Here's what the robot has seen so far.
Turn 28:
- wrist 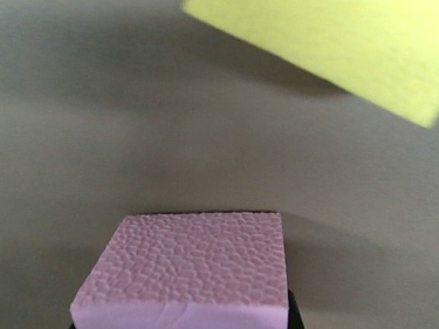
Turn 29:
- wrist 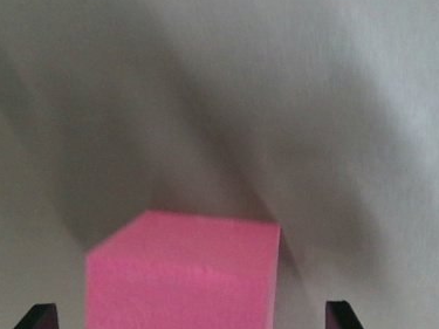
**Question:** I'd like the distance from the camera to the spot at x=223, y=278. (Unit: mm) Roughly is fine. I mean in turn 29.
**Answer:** The camera sees the spot at x=223, y=278 at a depth of 136 mm.

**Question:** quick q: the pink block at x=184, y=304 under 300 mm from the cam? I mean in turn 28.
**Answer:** yes

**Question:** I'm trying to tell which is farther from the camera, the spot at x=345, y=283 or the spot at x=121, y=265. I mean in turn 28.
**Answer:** Between the spot at x=345, y=283 and the spot at x=121, y=265, the one lying at greater depth is the spot at x=345, y=283.

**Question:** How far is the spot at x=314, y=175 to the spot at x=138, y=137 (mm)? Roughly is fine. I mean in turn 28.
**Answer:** The segment joining the spot at x=314, y=175 and the spot at x=138, y=137 has a length of 67 mm.

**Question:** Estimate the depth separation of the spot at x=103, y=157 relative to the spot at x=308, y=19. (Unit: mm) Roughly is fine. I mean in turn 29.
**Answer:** Relative to the spot at x=308, y=19, the spot at x=103, y=157 is further back by 27 mm.

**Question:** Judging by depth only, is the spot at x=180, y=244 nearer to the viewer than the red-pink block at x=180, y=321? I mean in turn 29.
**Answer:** no

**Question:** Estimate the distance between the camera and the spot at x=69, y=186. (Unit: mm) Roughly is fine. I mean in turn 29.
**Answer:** Along the camera's viewing axis, the spot at x=69, y=186 is 212 mm out.

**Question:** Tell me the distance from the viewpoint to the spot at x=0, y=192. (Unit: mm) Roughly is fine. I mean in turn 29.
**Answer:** The image puts the spot at x=0, y=192 at a depth of 221 mm.

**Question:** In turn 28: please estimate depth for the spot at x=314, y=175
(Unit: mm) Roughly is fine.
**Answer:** The distance from the camera to the spot at x=314, y=175 comes out to 166 mm.

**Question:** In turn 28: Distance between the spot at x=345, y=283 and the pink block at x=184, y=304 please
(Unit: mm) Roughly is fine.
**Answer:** The distance from the spot at x=345, y=283 to the pink block at x=184, y=304 is 79 mm.

